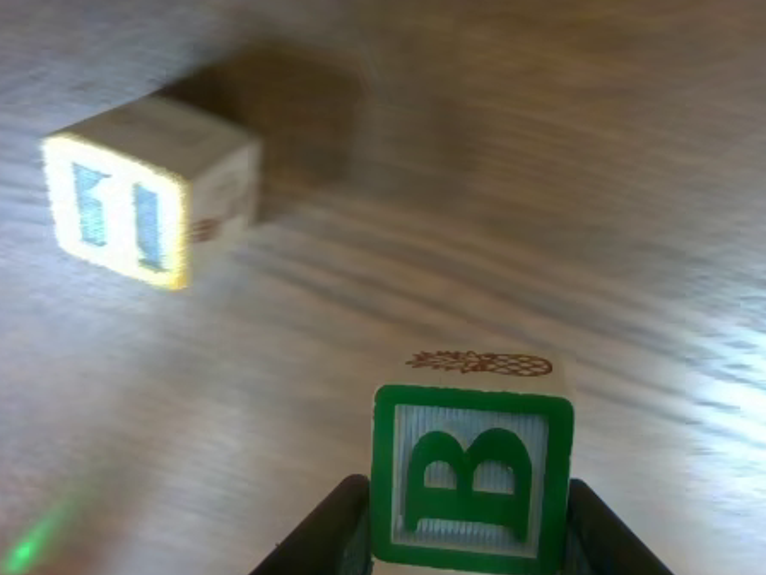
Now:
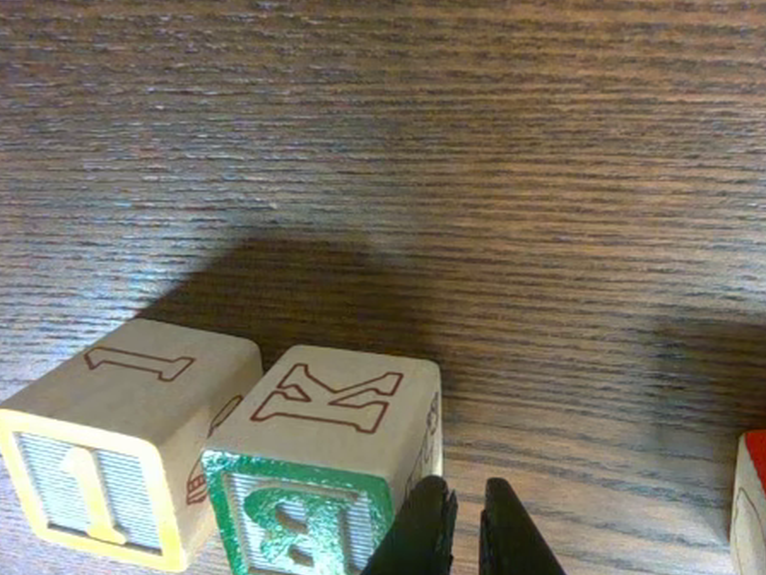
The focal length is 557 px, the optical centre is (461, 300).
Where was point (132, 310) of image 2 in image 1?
[152, 91]
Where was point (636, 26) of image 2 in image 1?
out of view
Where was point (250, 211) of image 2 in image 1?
[267, 26]
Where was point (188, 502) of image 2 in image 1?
[197, 239]
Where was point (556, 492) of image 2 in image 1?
[462, 295]
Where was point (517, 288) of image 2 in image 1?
[461, 129]
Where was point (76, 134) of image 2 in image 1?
out of view
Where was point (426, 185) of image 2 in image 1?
[408, 34]
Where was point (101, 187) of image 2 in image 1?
out of view
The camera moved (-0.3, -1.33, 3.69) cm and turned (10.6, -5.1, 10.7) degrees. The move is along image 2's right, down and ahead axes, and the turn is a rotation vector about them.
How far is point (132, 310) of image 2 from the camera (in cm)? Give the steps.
Match in image 1: (152, 91)
Lens distortion: small
Corrected for the turn = (152, 91) rotated by (-10.6, 5.1, -10.7) degrees = (203, 259)
Parallax in x = 203 - 132 = 71 px
Pixels from centre = 203 - 461 = -258 px
Depth = (focal length · move right - pixels from centre · move ahead) / parallax = (557 · (-0.3) - (-258) · 3.69) / 71 = (-167.1 - (-952.02)) / 71 = 784.92 / 71 = 11.1 cm
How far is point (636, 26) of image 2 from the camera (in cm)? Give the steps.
Match in image 1: out of view, so can't triangulate
Estimated depth ≈ 7.4 cm
